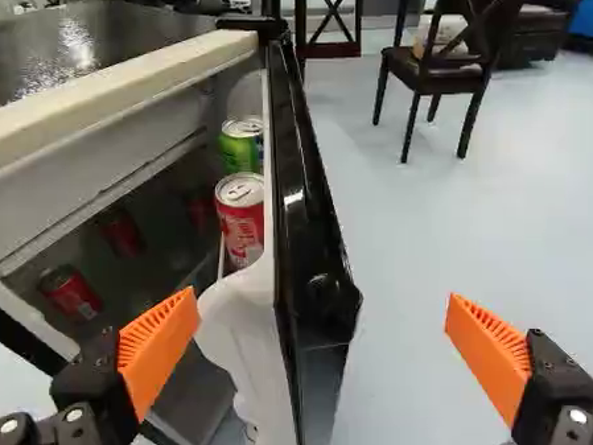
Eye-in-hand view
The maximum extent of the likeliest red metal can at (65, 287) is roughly 104 millimeters.
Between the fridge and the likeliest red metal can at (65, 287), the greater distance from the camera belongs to the likeliest red metal can.
